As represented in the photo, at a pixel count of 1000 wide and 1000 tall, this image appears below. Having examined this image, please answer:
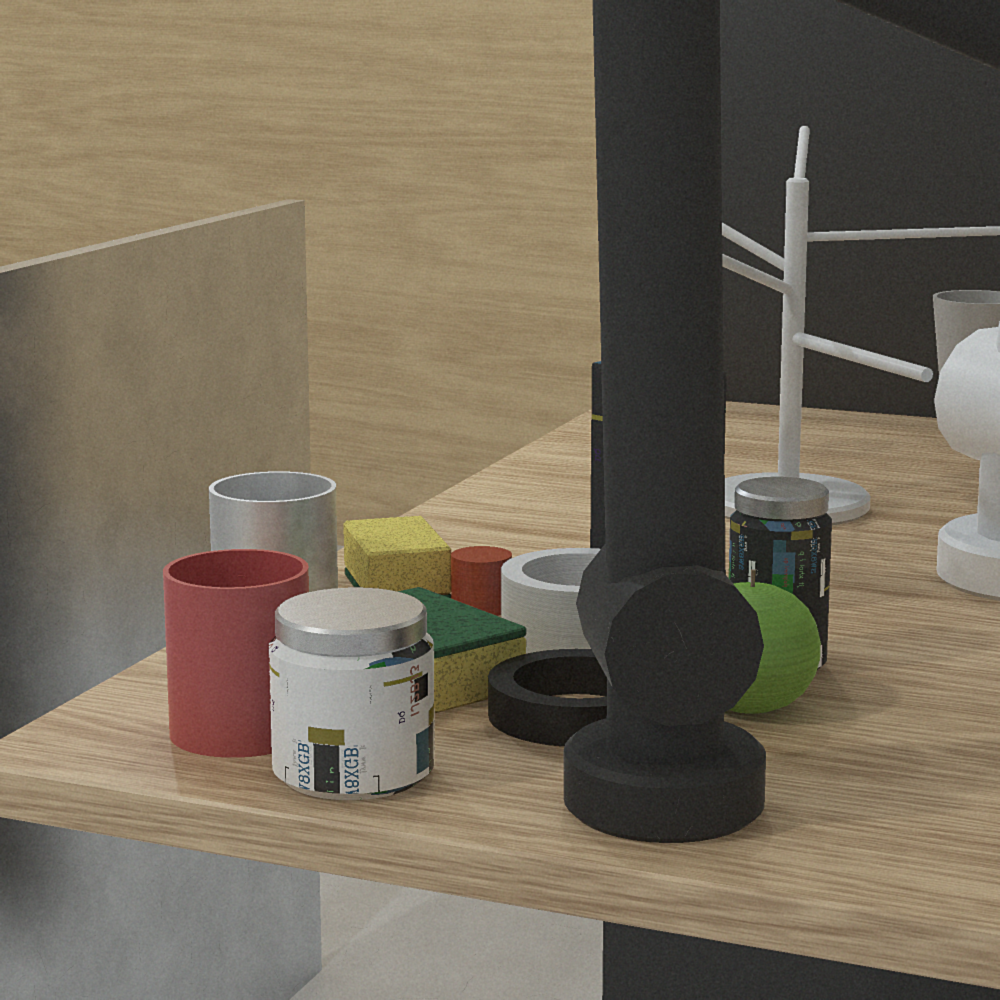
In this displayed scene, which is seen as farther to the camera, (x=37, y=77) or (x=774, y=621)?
(x=37, y=77)

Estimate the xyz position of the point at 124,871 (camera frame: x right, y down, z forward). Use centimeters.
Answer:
(-35.6, 35.2, 213.0)

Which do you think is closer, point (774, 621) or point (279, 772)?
point (279, 772)

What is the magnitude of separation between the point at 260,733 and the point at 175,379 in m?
0.928

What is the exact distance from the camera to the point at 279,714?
1197 millimetres

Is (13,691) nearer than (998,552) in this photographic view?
No

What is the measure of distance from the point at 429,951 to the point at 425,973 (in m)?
0.057

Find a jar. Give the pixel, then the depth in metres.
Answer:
(352, 693), 1.173 metres

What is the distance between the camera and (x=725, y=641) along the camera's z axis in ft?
3.673

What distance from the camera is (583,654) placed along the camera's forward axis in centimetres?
135.6

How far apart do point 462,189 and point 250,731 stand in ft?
9.262

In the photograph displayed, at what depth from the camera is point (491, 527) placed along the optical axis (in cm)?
173.5

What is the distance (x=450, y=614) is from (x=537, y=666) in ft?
0.228

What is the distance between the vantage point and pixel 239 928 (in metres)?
2.360

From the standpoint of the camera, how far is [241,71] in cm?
420.5

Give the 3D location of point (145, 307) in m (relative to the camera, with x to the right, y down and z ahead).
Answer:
(-0.326, -0.177, 2.070)

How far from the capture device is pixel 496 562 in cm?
150.3

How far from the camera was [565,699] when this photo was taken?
127.7cm

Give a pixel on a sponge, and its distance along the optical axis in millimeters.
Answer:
(396, 555), 1522 millimeters
